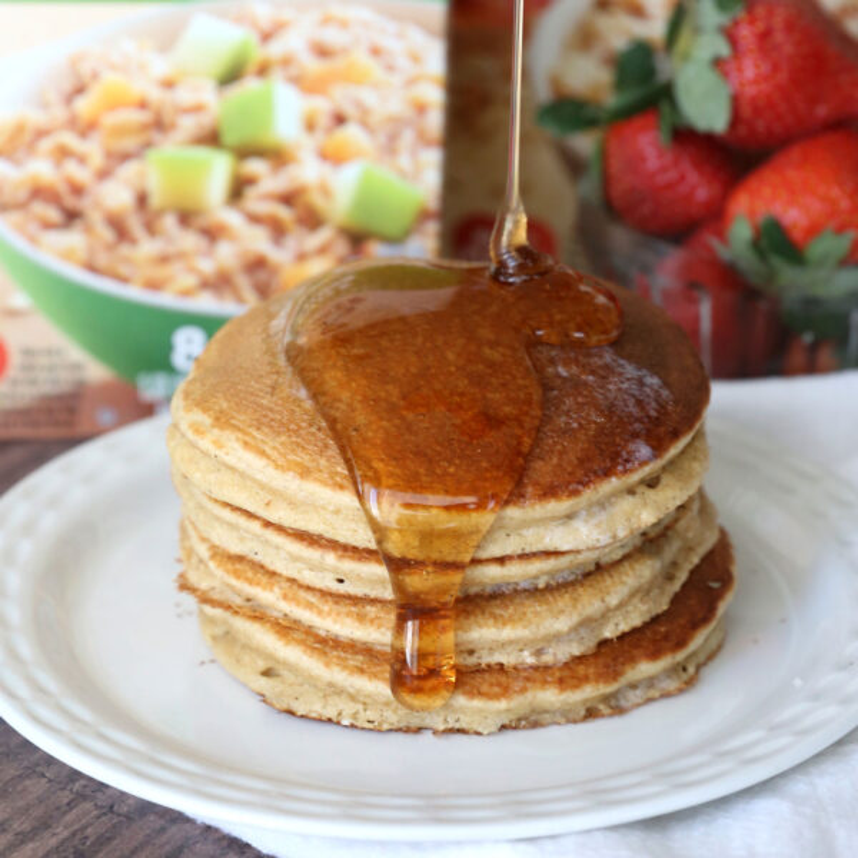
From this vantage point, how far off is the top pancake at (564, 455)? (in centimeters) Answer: 34.4
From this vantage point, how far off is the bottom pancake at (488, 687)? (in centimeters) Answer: 34.8
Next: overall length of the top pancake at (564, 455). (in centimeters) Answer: 10.3
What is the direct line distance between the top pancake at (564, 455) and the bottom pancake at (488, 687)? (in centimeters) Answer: 4.7
